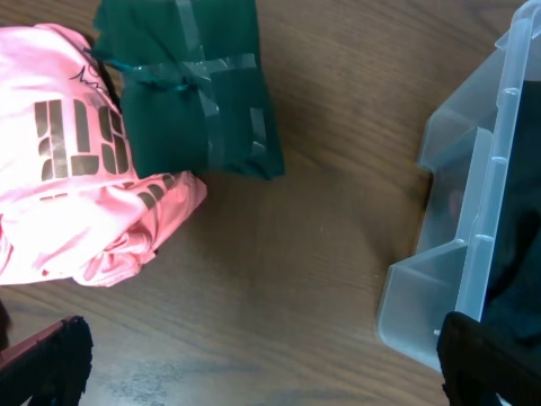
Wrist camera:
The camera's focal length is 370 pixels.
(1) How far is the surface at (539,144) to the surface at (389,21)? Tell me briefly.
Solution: Somewhere around 20.2cm.
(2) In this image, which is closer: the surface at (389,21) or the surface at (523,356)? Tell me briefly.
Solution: Pretty sure it's the surface at (523,356).
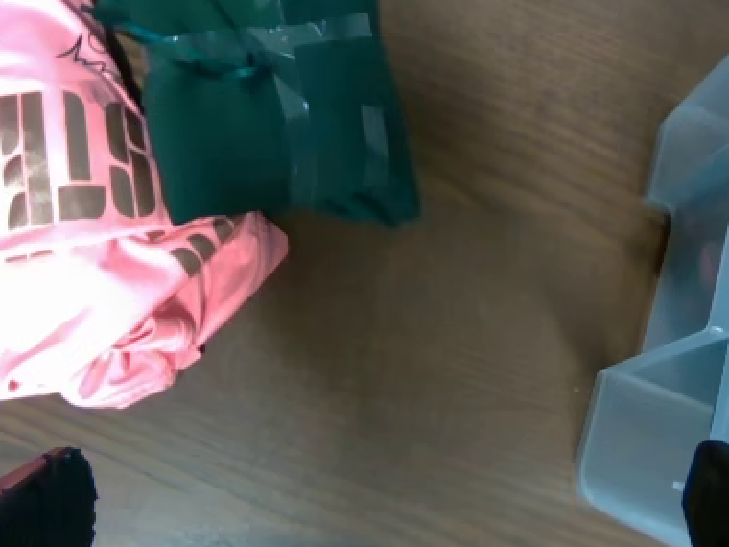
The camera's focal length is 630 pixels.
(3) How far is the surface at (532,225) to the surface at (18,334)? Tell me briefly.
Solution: Somewhere around 25.8cm.
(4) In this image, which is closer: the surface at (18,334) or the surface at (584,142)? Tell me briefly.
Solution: Pretty sure it's the surface at (18,334).
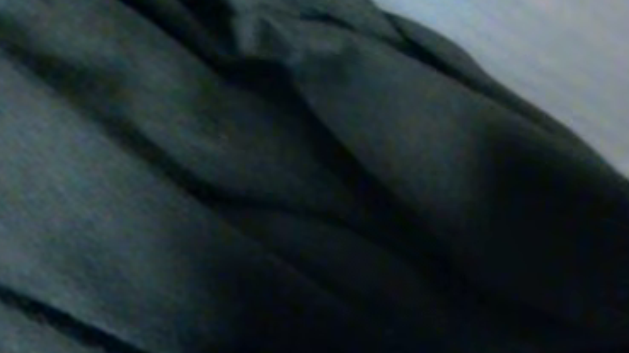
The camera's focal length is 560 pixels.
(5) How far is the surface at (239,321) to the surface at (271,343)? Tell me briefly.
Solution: Somewhere around 0.9cm.
